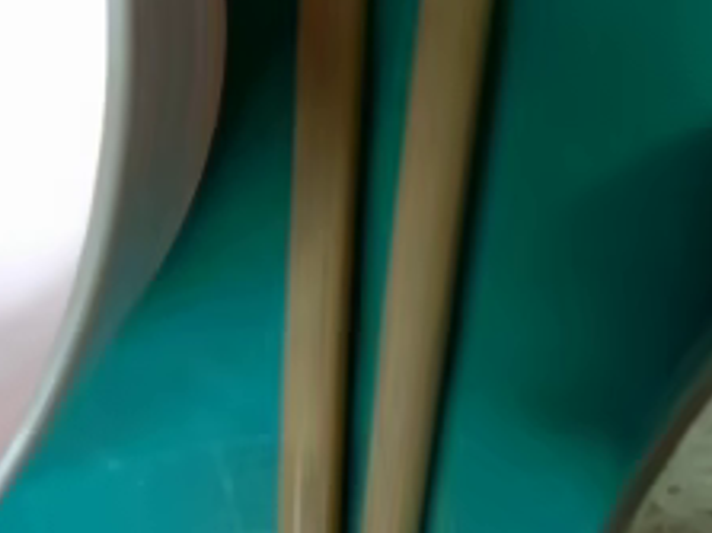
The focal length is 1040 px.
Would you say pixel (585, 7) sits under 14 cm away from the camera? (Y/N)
Y.

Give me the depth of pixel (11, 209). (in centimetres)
Around 12.6 cm.

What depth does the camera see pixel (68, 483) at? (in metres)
It's 0.132 m away.

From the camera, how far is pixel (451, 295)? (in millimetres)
114 mm or so.

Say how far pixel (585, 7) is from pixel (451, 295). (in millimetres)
The distance is about 34 mm.

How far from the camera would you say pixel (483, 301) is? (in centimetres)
Around 11.4 cm.

